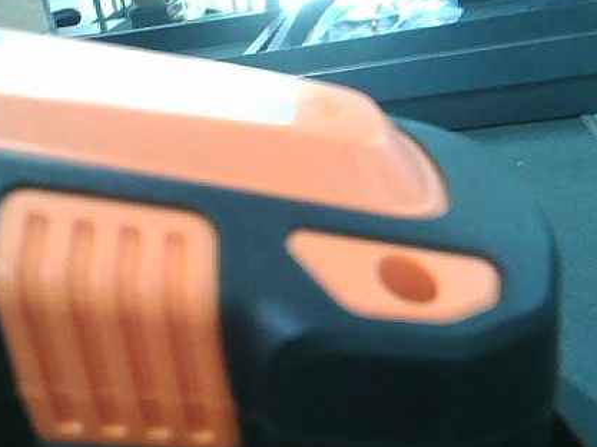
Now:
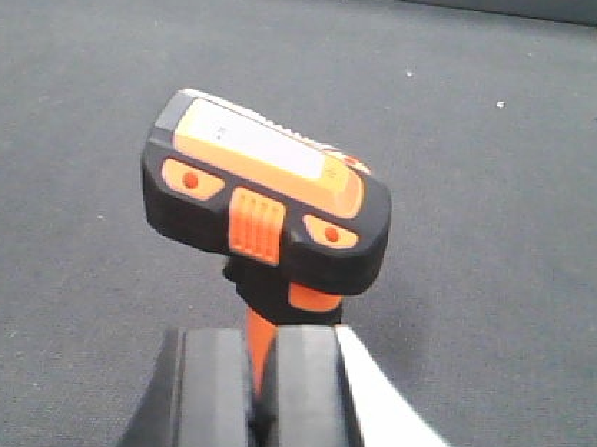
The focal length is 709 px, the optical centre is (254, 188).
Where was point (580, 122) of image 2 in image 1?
out of view
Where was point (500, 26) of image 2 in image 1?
[471, 142]
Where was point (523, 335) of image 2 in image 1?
out of view
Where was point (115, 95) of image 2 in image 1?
hidden
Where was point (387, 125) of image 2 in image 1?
hidden
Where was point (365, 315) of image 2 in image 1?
out of view
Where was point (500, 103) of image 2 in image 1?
hidden
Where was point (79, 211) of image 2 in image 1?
out of view
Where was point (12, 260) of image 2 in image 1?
out of view
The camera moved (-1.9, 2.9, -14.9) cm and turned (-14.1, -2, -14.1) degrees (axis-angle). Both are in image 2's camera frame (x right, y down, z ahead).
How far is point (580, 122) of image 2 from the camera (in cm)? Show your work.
Same point in image 1: out of view, so can't triangulate
Estimated depth ≈ 64.0 cm
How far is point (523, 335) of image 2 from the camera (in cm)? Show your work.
Same point in image 1: out of view, so can't triangulate
Estimated depth ≈ 44.2 cm
